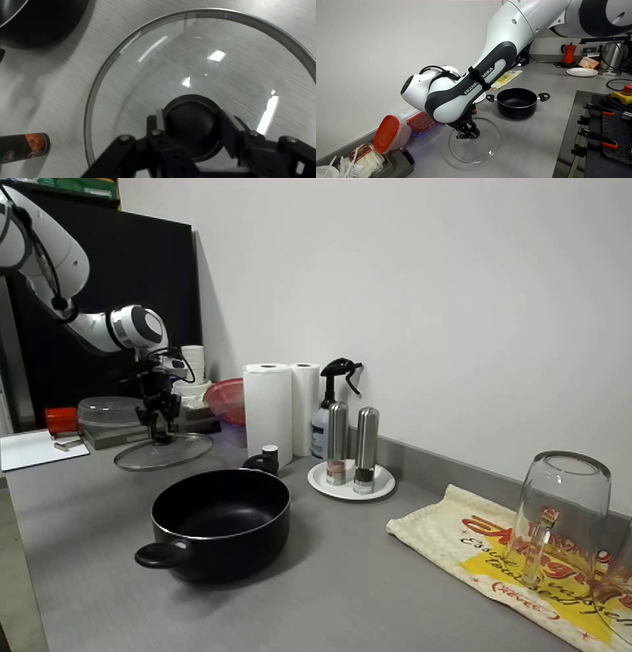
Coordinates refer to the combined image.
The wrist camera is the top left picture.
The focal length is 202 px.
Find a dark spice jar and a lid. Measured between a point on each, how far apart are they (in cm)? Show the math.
Dark spice jar: pixel (21, 148), depth: about 31.1 cm
Lid: pixel (238, 71), depth: about 26.4 cm
Difference in the image plane: about 33.2 cm
Depth difference = 31.1 - 26.4 = 4.7 cm
Straight-line distance = sqrt(difference in the image plane^2 + depth difference^2) = sqrt(33.2^2 + 4.7^2) = 33.5 cm
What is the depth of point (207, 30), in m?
0.284
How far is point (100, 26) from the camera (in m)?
0.350
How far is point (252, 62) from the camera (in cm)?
26.1
